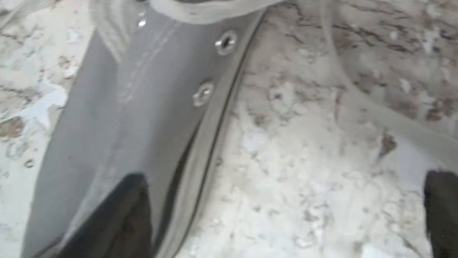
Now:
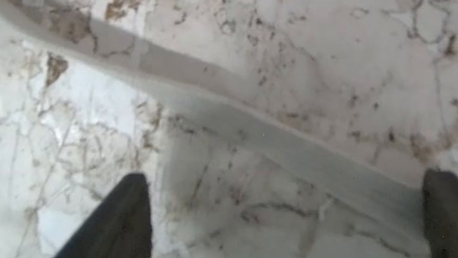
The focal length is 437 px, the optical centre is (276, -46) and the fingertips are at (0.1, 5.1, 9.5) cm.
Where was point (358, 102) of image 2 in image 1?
out of view
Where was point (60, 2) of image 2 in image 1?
[395, 101]
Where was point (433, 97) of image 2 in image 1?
out of view
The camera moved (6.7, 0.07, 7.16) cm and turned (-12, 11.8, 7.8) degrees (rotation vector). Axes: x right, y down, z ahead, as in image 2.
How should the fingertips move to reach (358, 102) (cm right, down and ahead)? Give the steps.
Match in image 1: out of view, so can't triangulate
Estimated depth ≈ 10.1 cm
Right of the camera ≈ 1.9 cm
Down from the camera ≈ 3.2 cm
Offset = (right, down, depth) - fingertips = (1.9, 3.2, 10.1) - (0.1, 5.1, 9.5) = (1.8, -1.9, 0.6) cm
Is that point where the fingertips would close? maybe
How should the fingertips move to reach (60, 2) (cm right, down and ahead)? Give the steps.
Match in image 1: (395, 101)
Lens distortion: small
Corrected for the turn = (395, 101) rotated by (12, -11.8, -7.8) degrees = (310, -9)
Parallax in x = 310 - 60 = 250 px
Pixels from centre = 310 - 276 = 34 px
Depth = (focal length × move right - pixels from centre × move ahead) / parallax = (437 × 6.7 - 34 × 7.16) / 250 = (2927.9 - 243.44) / 250 = 2684.46 / 250 = 10.7 cm
Right of the camera = (x - centre x) × depth / focal length = (60 - 276) × 10.7 / 437 = -5.3 cm
Down from the camera = (y - centre y) × depth / focal length = (2 - (-46)) × 10.7 / 437 = 1.2 cm
Offset = (right, down, depth) - fingertips = (-5.3, 1.2, 10.7) - (0.1, 5.1, 9.5) = (-5.4, -3.9, 1.2) cm
Is that point where the fingertips would close? no
